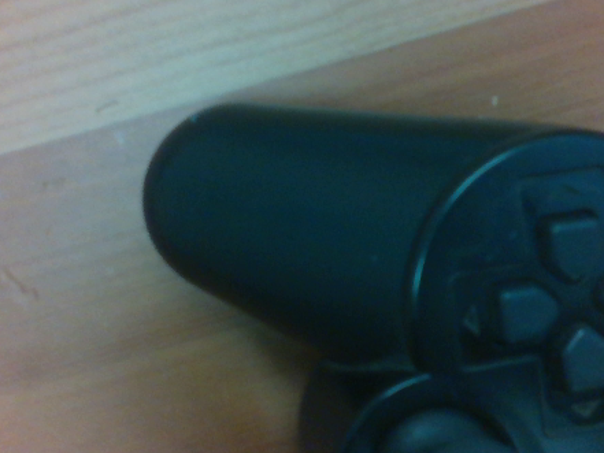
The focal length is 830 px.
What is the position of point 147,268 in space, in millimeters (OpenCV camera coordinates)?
(-28, 8, 152)

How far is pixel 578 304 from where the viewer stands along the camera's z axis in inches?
4.13

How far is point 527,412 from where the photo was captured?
0.350ft

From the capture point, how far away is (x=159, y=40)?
0.146 m

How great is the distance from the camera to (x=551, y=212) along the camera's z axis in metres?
0.103

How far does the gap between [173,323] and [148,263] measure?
0.012 metres

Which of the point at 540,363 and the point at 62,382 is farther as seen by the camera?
the point at 62,382

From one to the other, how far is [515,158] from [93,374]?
0.090 metres

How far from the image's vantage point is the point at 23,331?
15.2cm

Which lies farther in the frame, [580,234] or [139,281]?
[139,281]

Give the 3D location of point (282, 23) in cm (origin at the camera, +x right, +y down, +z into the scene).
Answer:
(-0.3, -3.6, 14.6)

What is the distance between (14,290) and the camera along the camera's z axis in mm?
151

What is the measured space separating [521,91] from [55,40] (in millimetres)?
83

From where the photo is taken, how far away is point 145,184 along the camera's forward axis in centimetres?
14.8

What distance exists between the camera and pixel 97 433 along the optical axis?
0.155m

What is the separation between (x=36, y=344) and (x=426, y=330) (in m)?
0.082

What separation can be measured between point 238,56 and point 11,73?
39mm

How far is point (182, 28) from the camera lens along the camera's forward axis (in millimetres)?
146

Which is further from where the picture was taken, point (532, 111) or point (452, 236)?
point (532, 111)

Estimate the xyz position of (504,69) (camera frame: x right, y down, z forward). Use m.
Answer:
(0.037, -0.028, 0.149)

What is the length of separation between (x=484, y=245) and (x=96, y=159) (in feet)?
0.251
